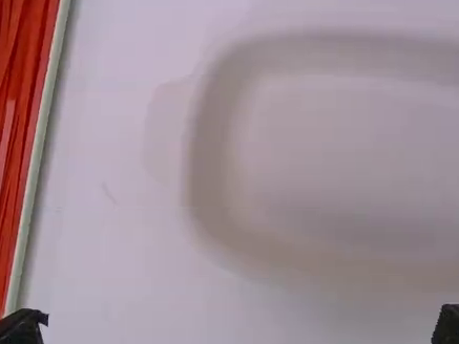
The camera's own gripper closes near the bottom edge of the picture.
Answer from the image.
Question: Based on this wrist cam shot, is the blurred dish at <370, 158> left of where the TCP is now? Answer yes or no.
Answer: no

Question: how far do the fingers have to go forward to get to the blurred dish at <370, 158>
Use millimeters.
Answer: About 156 millimeters.

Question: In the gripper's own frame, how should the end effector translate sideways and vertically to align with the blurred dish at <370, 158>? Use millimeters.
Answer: Right: 77 millimeters / down: 23 millimeters.

